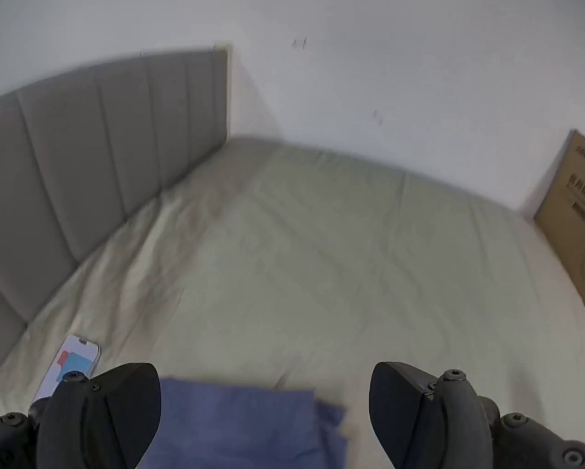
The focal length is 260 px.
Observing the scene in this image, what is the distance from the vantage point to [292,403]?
10.24 inches

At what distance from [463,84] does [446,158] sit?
1.026 feet

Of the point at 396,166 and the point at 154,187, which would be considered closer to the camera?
the point at 154,187

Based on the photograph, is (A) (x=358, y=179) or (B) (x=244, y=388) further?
(A) (x=358, y=179)

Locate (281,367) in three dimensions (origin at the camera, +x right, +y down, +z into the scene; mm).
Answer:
(-13, 184, 328)

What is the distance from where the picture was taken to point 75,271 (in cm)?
38.0

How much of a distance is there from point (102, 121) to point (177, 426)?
0.527 metres

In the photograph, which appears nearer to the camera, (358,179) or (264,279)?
(264,279)

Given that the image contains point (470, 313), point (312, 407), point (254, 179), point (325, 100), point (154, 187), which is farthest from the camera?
point (325, 100)

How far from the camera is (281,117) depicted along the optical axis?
986mm

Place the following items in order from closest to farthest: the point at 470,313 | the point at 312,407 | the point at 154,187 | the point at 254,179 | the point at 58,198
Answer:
the point at 312,407
the point at 58,198
the point at 470,313
the point at 154,187
the point at 254,179

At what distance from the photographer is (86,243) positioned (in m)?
0.415

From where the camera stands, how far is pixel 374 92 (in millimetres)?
857

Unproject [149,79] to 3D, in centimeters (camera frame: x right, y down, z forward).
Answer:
(-31.8, -36.4, 47.0)

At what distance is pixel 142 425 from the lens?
0.065 m

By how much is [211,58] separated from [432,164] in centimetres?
92.5

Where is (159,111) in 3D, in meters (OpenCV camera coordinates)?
(-0.322, -0.310, 0.542)

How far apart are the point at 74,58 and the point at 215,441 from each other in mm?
1751

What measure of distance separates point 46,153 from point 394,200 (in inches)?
32.76

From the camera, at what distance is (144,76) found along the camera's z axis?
45.0cm

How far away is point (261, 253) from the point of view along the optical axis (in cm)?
49.2

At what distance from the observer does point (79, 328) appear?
299mm

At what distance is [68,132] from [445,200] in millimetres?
1037
